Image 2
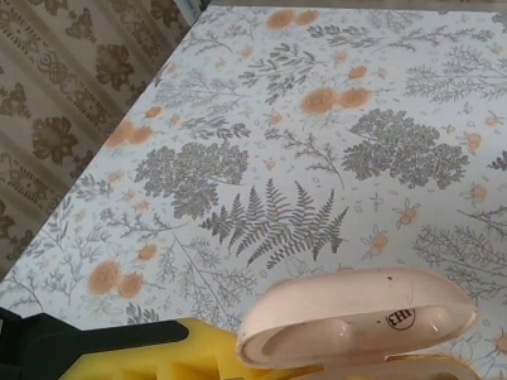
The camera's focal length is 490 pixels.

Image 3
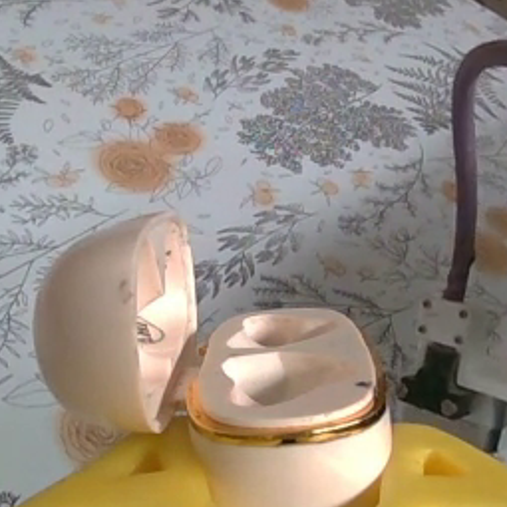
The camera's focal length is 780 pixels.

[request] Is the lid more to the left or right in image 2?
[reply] right
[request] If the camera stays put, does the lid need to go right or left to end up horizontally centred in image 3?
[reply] right
